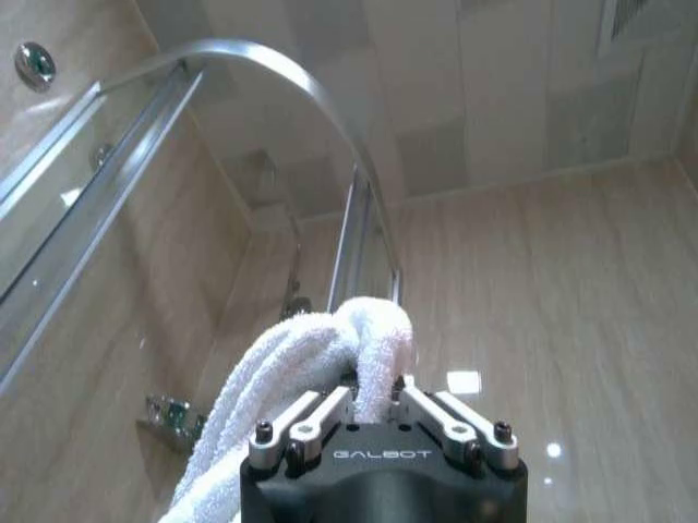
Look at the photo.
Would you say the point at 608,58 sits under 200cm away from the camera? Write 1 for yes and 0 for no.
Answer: 1
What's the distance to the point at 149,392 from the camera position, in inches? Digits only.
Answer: 50.1
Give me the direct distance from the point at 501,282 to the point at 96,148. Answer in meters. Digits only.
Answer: 1.443
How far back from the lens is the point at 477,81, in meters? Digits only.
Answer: 1.339
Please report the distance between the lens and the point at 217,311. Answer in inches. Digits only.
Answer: 64.3
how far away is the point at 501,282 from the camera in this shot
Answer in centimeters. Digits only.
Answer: 131.7
